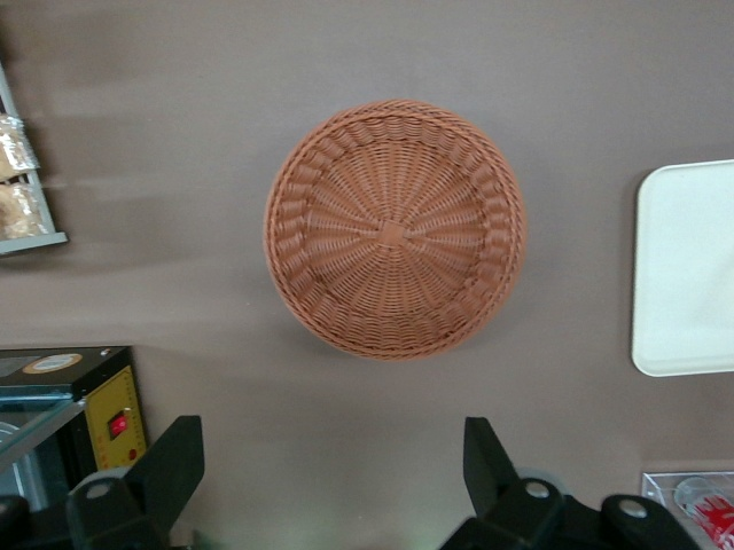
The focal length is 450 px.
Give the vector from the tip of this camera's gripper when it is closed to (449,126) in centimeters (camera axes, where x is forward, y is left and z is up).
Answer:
(30.5, -9.5, 21.6)

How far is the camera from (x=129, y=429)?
23.30 inches

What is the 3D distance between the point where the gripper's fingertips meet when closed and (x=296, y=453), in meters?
0.51

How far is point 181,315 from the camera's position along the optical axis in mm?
591

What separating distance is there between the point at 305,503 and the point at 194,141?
1.713 feet

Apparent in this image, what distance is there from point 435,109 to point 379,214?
0.14 metres

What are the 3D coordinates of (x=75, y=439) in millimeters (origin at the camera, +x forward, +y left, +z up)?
(493, 329, -177)

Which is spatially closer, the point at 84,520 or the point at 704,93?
the point at 84,520

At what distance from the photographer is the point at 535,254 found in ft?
1.80

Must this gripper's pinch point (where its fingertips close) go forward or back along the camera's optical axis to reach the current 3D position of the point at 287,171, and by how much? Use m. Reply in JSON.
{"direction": "forward", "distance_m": 0.324}

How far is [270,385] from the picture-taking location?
1.996 feet

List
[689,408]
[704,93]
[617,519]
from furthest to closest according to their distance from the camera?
[689,408], [704,93], [617,519]

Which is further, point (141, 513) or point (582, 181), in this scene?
point (582, 181)

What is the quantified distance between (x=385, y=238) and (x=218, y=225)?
212 mm

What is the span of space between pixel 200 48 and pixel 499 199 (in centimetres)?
38.6

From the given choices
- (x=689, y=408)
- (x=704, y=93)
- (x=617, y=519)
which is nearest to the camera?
(x=617, y=519)

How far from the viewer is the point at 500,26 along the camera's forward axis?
0.49 metres

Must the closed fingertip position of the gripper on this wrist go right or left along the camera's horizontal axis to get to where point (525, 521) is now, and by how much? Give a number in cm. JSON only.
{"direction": "right", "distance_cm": 4.5}

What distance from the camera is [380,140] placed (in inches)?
19.97

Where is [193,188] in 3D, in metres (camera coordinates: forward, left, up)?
(0.551, 0.220, 0.115)

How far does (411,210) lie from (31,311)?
52.8 centimetres

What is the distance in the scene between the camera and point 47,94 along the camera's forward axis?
53.4 cm

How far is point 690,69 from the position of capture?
1.619ft

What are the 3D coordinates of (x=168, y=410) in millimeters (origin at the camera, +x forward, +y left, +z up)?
(625, 286, -183)

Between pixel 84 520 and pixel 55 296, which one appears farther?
pixel 55 296

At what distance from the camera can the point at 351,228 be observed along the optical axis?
1.780ft

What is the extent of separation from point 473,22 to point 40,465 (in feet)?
2.24
